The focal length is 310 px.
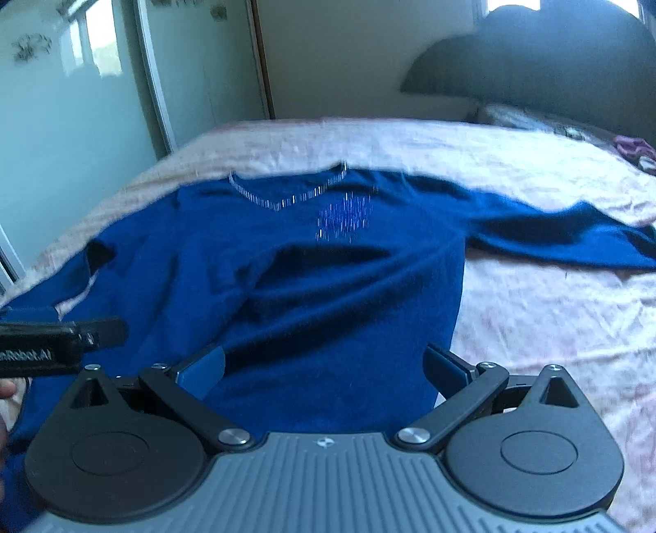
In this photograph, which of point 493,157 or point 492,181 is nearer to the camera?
point 492,181

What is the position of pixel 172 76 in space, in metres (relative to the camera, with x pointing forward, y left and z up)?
(0.865, 0.574, 0.741)

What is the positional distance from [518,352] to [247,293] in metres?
0.201

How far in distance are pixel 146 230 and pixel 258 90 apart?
1.421m

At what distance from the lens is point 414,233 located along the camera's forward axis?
29.3cm

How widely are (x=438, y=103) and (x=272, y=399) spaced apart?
1.527 metres

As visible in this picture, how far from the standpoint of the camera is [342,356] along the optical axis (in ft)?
0.635

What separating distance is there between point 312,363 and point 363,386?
37 millimetres

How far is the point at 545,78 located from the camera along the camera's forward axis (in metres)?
0.938

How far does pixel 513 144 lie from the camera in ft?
1.715

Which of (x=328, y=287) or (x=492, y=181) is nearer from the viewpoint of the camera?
(x=328, y=287)

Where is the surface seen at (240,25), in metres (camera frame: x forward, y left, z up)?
(1.112, 0.428, 1.247)

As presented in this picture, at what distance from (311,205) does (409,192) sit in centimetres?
12.3

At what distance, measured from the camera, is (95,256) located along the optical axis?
0.292 metres

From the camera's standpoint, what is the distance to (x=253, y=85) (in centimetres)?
136.8

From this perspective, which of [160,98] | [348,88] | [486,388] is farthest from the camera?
[348,88]

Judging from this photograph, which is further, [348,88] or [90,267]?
[348,88]

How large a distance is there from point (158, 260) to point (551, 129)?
1.140 m

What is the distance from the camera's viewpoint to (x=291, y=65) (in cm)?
135.6

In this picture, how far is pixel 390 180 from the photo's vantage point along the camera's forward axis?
398 millimetres

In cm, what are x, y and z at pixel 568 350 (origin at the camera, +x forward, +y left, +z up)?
(16.8, -17.9, -5.6)

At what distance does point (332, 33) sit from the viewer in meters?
1.180

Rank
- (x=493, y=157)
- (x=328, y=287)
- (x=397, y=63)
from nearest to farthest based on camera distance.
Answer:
(x=328, y=287) → (x=493, y=157) → (x=397, y=63)
